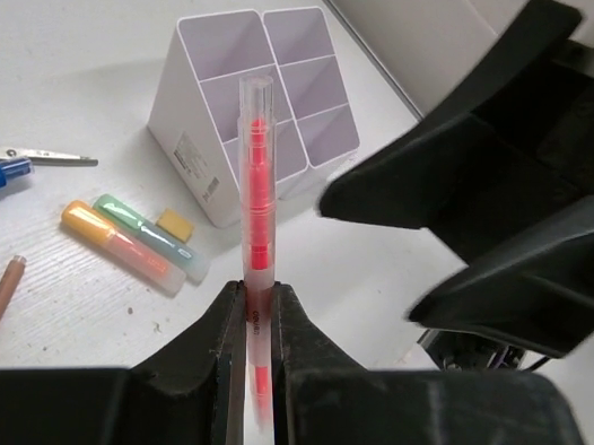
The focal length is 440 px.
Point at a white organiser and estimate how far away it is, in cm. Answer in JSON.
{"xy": [215, 50], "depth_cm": 42.4}
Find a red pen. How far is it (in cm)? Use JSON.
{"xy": [258, 119], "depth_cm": 10.8}
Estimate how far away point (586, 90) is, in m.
0.164
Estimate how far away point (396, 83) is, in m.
0.788
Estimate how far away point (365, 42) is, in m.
0.796
